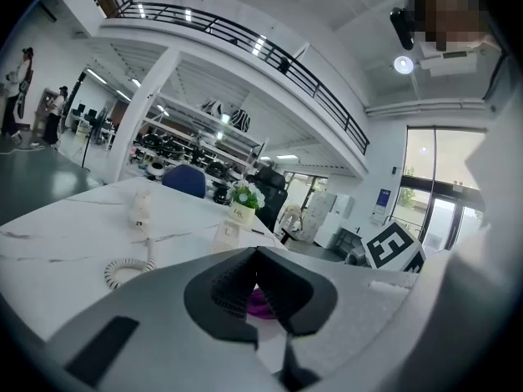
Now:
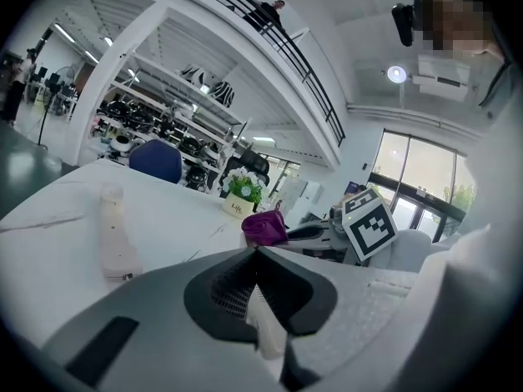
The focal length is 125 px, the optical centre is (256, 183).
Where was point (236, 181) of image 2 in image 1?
[237, 190]
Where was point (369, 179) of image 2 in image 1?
[402, 184]
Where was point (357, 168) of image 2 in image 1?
[387, 174]
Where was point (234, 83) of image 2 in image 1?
[251, 109]
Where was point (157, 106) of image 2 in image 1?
[184, 137]
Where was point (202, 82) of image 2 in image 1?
[221, 113]
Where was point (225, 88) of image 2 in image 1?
[241, 115]
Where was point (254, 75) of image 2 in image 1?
[266, 99]
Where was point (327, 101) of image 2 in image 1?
[342, 109]
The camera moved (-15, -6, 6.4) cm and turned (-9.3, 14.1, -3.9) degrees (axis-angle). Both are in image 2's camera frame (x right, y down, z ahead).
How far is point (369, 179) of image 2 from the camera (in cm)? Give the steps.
Same point in image 1: (402, 184)
Lens distortion: too large to triangulate
Depth ≈ 287.5 cm
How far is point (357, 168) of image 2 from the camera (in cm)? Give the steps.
Same point in image 1: (387, 174)
Lens distortion: too large to triangulate
Depth ≈ 313.8 cm
